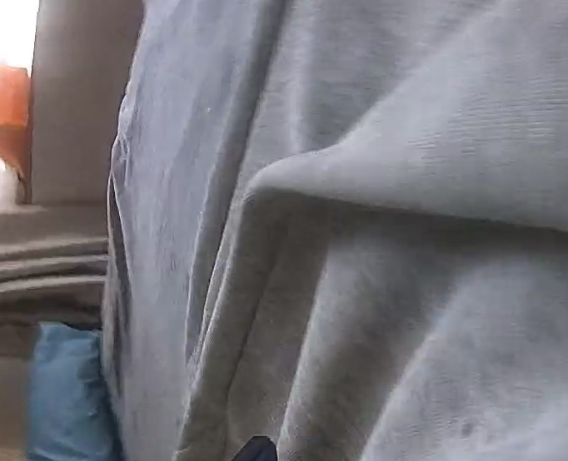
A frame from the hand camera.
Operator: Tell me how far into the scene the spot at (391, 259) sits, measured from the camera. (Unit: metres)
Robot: That's 0.130 m.
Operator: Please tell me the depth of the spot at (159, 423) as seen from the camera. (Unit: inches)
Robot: Maybe 19.4 in.
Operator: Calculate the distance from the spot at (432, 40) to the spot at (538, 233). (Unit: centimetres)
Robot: 5.4 cm
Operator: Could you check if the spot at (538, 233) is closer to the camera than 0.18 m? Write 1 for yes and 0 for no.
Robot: 1
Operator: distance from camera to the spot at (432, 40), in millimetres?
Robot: It's roughly 128 mm from the lens.
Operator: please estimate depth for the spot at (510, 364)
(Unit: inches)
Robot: 3.5 in, roughly.
